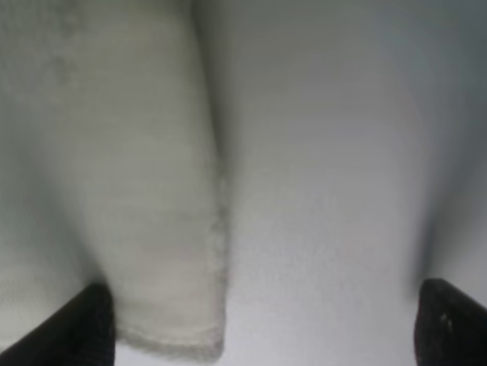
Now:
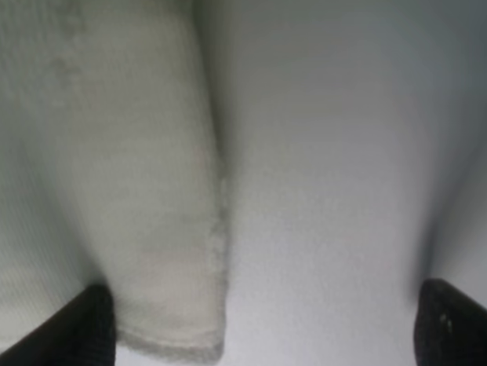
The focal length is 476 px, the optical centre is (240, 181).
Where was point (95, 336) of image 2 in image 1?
on the gripper
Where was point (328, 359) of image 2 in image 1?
[328, 359]
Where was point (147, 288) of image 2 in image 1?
[145, 289]
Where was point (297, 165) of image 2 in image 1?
[295, 164]
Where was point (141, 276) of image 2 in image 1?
[140, 277]
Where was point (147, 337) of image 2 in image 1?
[145, 338]
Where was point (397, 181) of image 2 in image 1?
[395, 180]
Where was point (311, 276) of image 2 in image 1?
[310, 275]
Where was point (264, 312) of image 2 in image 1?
[263, 313]
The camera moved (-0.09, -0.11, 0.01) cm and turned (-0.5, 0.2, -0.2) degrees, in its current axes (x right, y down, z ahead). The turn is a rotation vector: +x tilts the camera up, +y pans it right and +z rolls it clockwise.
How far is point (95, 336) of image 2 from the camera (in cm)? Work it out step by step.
Match in image 1: it moves with the camera, so can't triangulate
Depth ≈ 9.8 cm
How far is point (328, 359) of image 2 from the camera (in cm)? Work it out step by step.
Match in image 1: (328, 359)
Lens distortion: small
Corrected for the turn = (328, 359) rotated by (0.5, -0.2, 0.2) degrees = (325, 354)
Parallax in y = 354 - 359 = -5 px, too small to triangulate
Depth ≈ 13.0 cm
